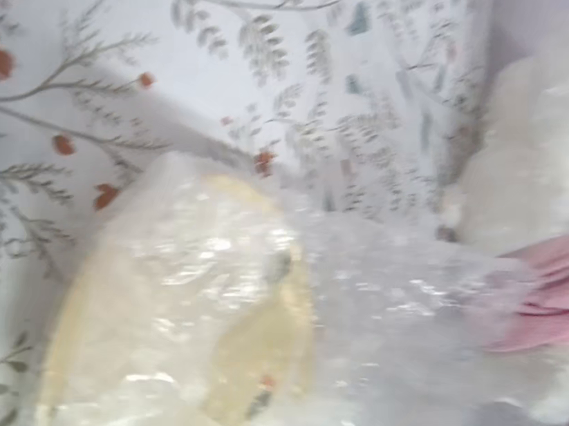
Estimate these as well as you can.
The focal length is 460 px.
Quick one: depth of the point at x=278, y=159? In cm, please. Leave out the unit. 23.3
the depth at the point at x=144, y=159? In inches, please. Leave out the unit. 6.5
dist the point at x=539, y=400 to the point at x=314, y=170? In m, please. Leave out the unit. 0.297
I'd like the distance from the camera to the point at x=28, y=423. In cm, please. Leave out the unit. 12.6
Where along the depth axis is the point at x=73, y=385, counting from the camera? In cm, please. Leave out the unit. 12.6
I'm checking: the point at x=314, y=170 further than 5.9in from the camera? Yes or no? yes
